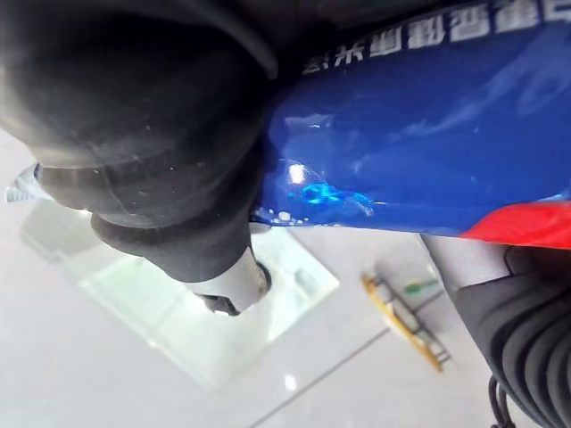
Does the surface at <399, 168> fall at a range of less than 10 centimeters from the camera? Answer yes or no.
yes
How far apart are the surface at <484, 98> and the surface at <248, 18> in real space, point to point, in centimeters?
5.7 centimeters
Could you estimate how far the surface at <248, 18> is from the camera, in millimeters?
67 millimeters
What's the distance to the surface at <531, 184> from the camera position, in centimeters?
5.7 centimeters
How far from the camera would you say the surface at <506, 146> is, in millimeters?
55 millimeters
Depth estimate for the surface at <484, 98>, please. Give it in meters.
0.053 meters
